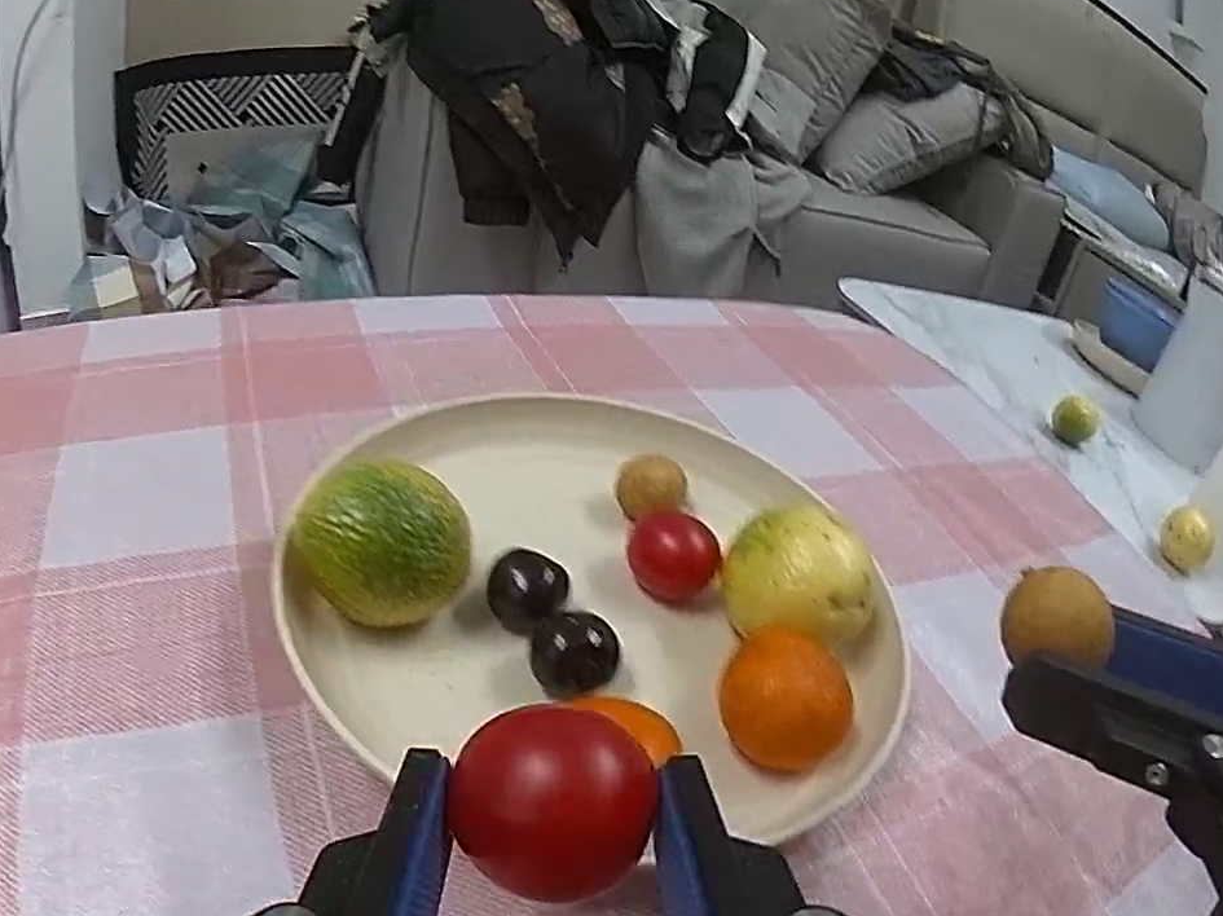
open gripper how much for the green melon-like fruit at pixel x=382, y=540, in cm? Something like 5.0 centimetres.
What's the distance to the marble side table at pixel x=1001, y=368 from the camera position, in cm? It's roughly 76.1 centimetres from the lens.
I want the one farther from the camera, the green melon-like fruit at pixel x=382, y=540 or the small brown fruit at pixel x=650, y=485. The small brown fruit is the farther one.
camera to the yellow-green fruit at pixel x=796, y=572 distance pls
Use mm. Roughly 220 millimetres from the viewpoint.
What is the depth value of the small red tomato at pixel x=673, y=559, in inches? 9.7 inches or so.
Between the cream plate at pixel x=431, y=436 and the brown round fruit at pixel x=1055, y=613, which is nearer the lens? Closer: the brown round fruit
